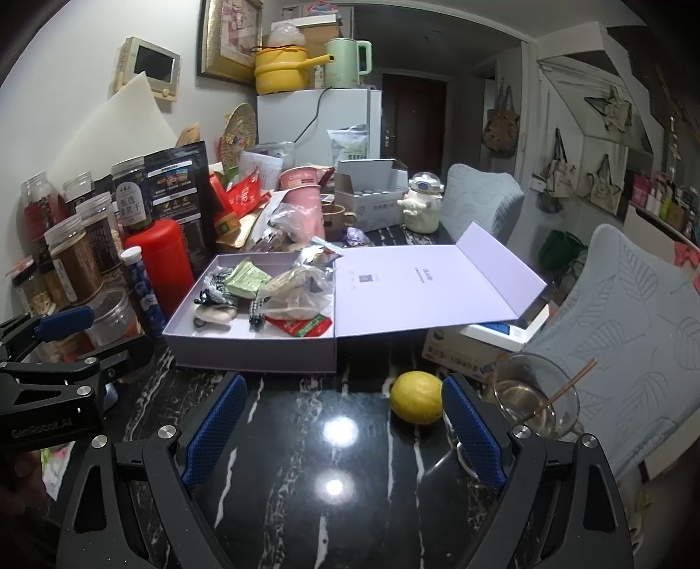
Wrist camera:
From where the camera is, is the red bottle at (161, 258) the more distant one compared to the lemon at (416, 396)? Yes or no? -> yes
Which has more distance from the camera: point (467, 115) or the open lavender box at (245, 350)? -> point (467, 115)
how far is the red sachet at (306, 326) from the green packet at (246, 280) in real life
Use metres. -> around 0.124 meters
